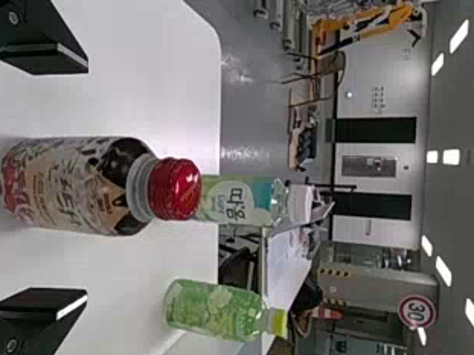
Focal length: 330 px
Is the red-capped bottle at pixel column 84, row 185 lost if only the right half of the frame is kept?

yes

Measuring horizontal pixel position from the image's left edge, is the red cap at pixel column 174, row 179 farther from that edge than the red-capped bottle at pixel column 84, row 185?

yes

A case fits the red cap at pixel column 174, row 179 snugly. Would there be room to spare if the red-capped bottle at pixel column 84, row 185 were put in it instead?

no

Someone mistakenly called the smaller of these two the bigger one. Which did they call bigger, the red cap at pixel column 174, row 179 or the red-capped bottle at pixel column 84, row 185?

the red cap

